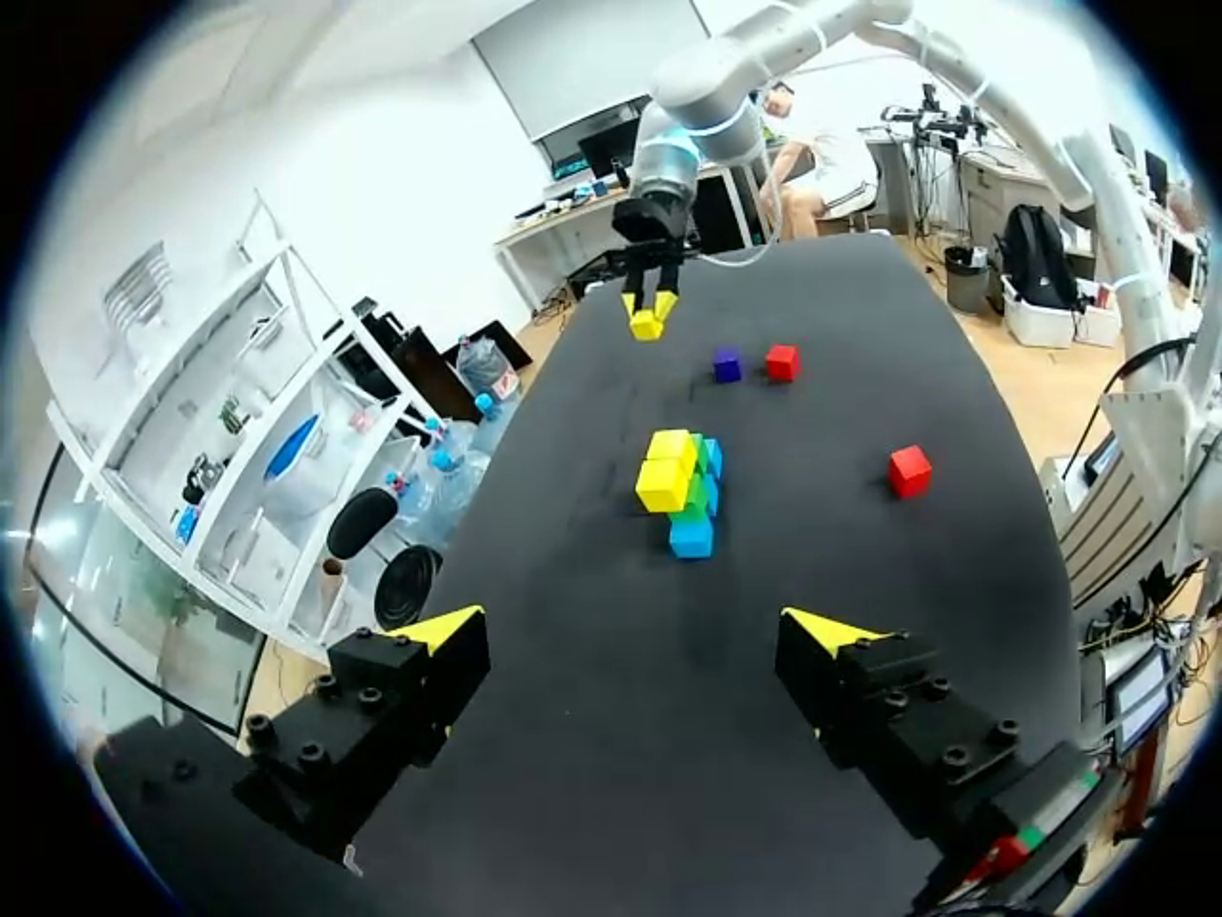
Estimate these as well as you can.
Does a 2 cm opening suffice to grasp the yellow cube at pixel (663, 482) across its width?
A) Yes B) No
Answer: B
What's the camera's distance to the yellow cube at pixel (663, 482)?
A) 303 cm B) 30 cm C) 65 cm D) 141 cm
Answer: B
